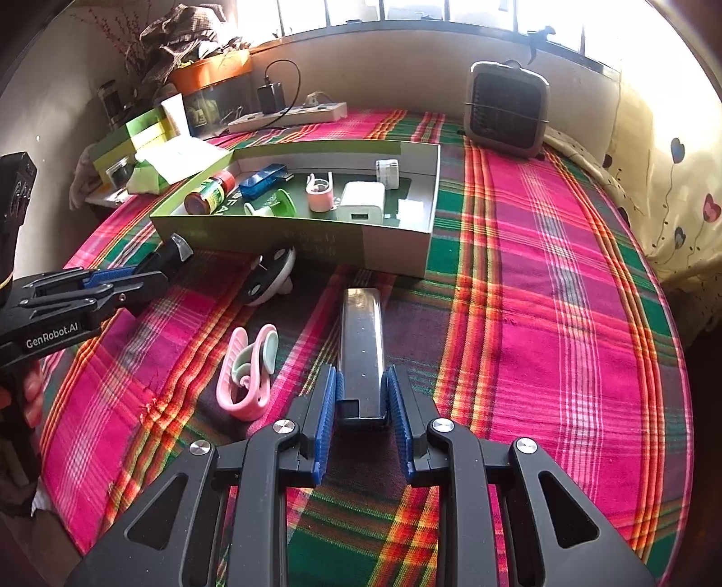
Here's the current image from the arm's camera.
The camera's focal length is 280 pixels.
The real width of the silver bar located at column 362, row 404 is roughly 20 mm.
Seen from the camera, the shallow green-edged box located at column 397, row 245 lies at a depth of 153 mm.
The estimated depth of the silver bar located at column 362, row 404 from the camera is 110 mm.
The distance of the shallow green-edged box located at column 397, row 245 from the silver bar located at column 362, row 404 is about 89 mm.
